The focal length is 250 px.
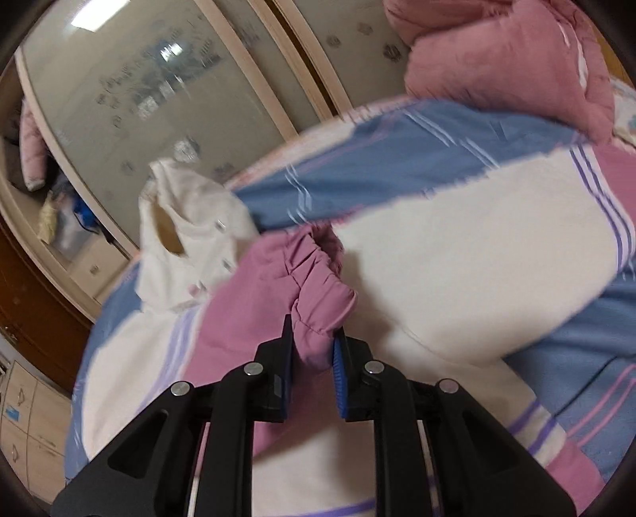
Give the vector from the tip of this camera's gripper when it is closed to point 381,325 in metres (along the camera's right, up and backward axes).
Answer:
(0.043, -0.006, -0.025)

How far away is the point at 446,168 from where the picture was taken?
11.34 inches

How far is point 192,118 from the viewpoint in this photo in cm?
63.4

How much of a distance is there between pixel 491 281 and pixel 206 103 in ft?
2.804

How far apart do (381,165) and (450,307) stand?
289 millimetres

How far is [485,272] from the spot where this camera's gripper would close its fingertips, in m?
0.116

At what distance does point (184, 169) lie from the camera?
0.321m

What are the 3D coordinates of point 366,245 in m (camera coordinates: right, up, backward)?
(0.046, 0.013, -0.213)

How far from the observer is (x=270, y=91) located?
646 mm

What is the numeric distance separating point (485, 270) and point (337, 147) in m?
0.447

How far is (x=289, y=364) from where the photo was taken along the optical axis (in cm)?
8.8

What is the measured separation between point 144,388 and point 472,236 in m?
0.369

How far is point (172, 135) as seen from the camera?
646 mm

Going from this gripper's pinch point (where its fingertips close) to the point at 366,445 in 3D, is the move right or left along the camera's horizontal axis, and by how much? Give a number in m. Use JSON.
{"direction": "right", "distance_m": 0.028}

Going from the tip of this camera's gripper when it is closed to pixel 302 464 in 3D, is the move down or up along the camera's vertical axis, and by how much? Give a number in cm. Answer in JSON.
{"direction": "down", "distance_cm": 9.0}

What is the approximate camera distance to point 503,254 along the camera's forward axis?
0.431 feet

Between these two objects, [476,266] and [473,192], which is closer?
[476,266]

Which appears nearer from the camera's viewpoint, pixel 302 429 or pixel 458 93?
pixel 302 429

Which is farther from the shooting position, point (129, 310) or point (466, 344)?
point (129, 310)

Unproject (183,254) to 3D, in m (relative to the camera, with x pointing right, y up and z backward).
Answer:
(-0.197, 0.008, -0.333)

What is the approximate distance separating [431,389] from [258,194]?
1.550 ft

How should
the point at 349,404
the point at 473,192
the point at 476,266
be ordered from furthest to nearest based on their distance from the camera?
the point at 473,192, the point at 476,266, the point at 349,404

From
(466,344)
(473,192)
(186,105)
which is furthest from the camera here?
(186,105)

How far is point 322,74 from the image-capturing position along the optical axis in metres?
0.653

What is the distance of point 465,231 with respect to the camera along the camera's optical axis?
163 mm

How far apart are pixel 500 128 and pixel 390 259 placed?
335mm

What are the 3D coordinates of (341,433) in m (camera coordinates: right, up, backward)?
(0.016, -0.103, -0.118)
